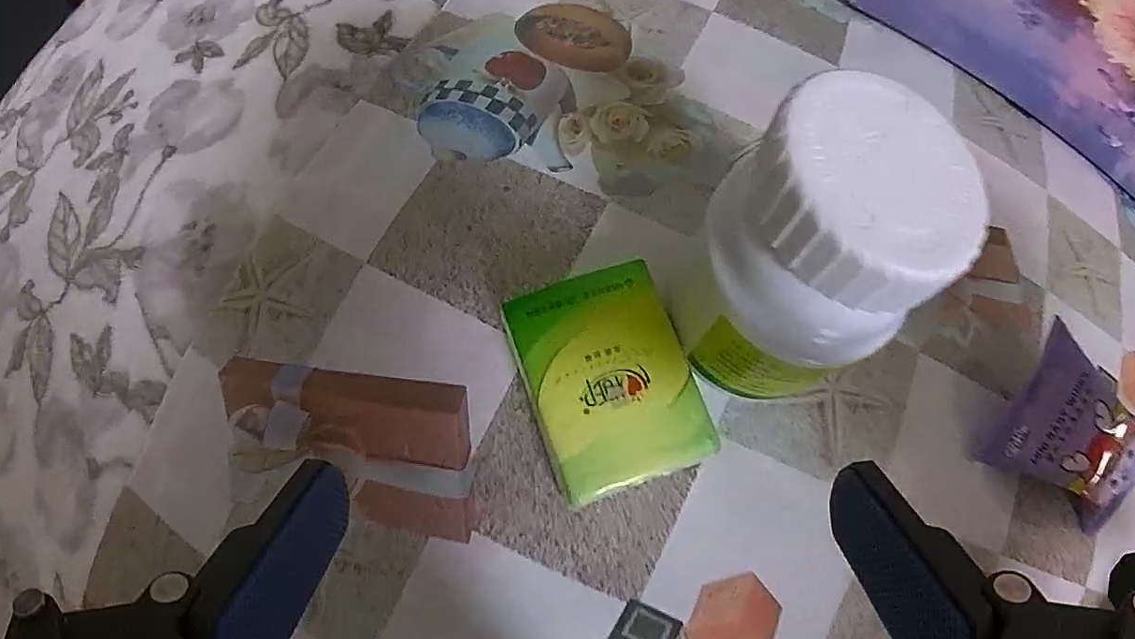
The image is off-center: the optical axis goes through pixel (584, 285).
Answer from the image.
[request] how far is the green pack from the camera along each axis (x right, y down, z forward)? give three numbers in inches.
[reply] (0.3, 1.0, 6.2)
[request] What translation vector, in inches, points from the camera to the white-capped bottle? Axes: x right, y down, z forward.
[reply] (1.7, -0.4, 3.7)
